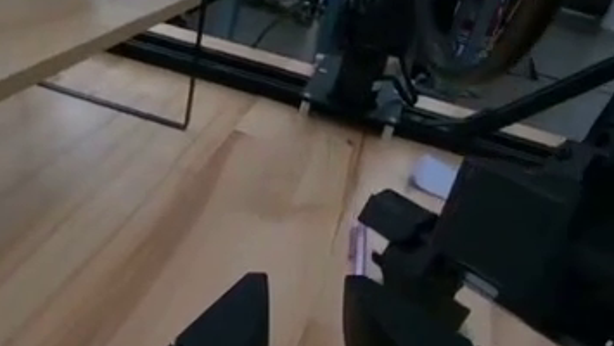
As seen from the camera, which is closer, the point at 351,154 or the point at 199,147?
the point at 199,147

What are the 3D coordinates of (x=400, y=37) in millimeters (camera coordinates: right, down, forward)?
(103, -151, 651)

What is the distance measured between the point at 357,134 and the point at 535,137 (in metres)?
0.26

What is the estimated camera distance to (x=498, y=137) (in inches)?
29.92

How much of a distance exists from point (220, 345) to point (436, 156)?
669 mm

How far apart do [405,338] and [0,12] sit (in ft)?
1.25

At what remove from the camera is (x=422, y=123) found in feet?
2.44

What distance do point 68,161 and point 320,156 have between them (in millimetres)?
272

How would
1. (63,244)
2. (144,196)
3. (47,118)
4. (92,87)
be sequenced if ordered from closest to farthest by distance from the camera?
(63,244)
(144,196)
(47,118)
(92,87)

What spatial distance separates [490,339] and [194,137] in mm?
357

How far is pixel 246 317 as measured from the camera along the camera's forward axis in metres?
0.08

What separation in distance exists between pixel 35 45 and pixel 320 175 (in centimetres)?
33.4

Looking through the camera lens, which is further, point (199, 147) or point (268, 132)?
point (268, 132)

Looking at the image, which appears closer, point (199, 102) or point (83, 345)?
point (83, 345)

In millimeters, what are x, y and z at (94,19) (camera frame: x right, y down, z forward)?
(-153, -110, 398)

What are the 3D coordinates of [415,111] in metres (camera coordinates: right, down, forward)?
(0.147, -0.082, 0.787)

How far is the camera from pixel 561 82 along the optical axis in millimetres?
654

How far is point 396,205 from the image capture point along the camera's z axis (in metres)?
0.26

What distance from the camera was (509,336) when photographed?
445 millimetres

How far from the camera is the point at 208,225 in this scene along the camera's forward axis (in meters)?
0.47

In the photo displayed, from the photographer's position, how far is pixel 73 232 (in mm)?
421

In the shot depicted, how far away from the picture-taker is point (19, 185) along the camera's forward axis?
45.5 cm

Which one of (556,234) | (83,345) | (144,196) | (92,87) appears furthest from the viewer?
(92,87)
